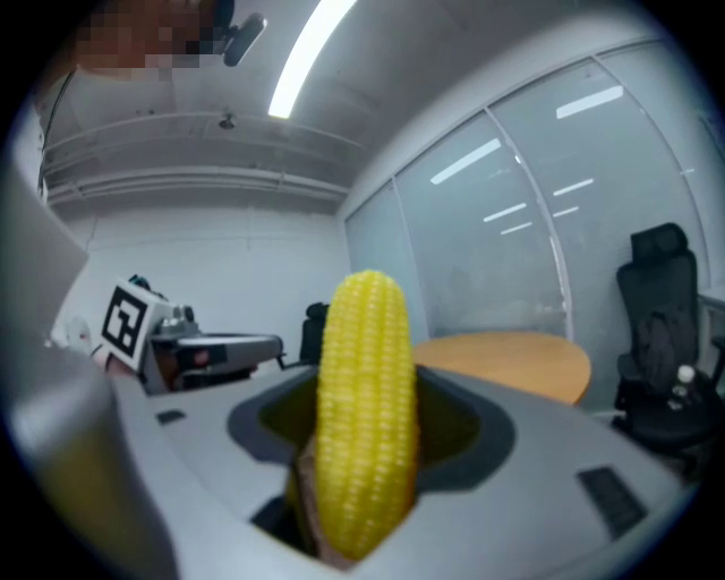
pixel column 297, row 316 camera depth: 2.08 metres.
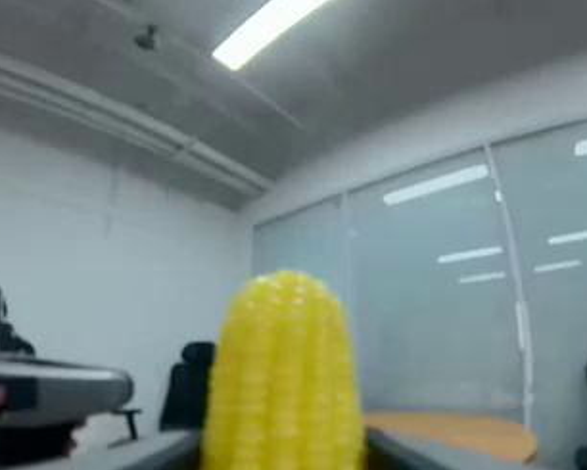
pixel column 263, row 152 camera depth: 3.27 metres.
